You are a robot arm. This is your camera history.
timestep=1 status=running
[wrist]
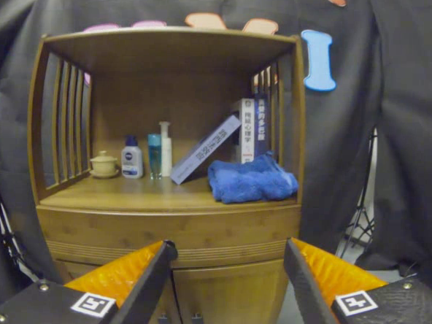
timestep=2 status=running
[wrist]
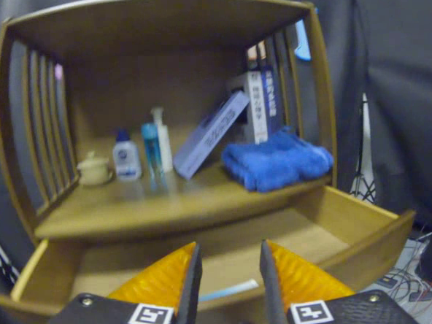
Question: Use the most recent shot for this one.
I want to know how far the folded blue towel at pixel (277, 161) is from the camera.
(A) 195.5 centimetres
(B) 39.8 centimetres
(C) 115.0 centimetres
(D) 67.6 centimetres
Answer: B

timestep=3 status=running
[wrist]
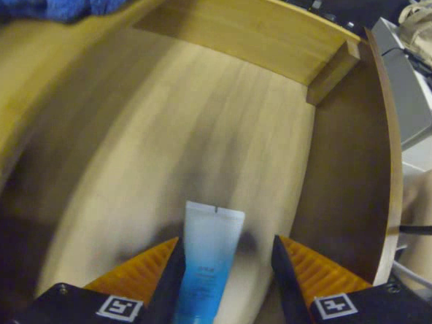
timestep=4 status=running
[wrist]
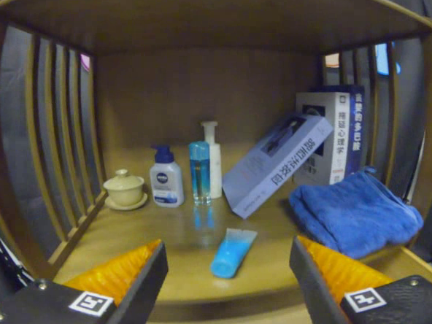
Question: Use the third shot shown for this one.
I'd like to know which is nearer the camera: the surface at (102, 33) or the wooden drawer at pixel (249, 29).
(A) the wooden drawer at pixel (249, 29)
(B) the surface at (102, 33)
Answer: B

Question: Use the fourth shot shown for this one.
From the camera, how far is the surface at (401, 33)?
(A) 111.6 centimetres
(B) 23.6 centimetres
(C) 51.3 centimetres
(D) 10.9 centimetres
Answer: B

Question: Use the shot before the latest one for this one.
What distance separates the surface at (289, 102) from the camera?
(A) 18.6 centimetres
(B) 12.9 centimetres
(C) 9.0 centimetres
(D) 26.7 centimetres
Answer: D

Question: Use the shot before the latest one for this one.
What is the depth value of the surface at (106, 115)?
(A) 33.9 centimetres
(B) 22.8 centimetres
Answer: B

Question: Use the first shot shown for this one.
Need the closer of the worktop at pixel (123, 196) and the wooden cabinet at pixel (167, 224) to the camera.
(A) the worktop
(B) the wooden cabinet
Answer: B

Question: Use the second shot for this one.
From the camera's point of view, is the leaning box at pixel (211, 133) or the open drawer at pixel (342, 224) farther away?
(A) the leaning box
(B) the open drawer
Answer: A

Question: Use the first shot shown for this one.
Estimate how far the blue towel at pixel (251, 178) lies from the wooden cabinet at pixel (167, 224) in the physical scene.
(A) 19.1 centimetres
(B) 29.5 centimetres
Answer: A

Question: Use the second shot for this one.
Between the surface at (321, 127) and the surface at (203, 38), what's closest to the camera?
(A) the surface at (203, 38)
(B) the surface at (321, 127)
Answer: B

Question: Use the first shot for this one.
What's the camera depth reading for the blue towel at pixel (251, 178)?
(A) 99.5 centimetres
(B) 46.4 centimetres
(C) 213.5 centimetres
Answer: B

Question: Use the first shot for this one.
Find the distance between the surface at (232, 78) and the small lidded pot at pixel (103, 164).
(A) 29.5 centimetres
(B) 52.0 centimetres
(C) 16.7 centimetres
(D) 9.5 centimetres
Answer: B

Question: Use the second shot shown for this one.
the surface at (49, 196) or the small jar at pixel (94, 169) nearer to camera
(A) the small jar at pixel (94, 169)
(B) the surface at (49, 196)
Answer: B

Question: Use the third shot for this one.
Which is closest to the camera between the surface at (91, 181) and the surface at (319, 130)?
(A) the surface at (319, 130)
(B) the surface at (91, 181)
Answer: B

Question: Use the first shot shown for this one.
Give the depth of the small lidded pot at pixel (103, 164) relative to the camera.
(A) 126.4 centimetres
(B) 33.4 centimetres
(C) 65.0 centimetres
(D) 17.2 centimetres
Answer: C

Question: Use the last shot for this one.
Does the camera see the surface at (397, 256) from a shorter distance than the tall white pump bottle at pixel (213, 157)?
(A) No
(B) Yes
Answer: B

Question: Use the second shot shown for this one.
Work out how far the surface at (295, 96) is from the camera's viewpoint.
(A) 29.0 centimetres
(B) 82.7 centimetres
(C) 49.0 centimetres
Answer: C

